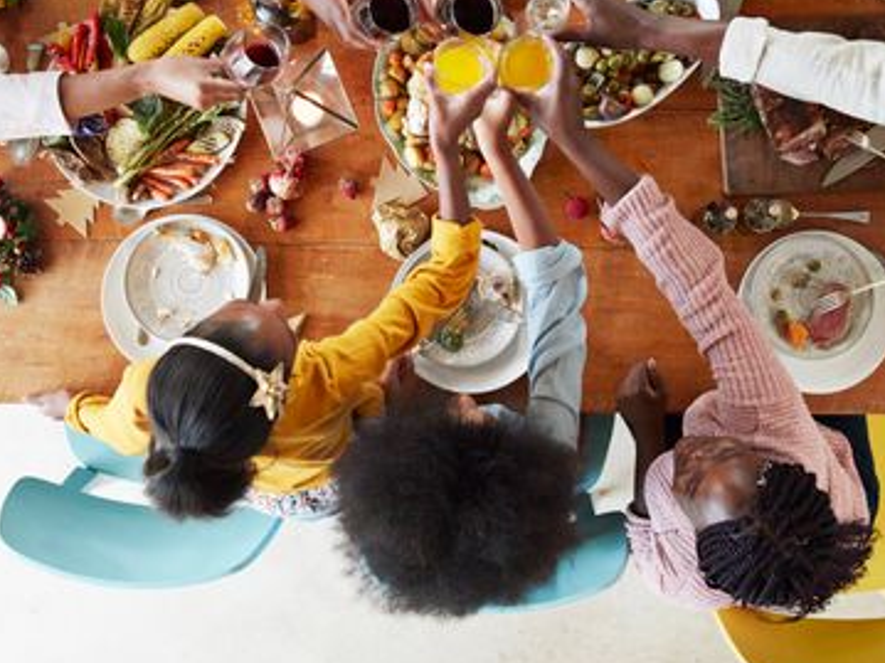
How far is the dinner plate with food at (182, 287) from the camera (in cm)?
197.3
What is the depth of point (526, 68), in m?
1.842
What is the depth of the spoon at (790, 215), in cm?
193.8
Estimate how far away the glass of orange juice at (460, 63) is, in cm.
189.4
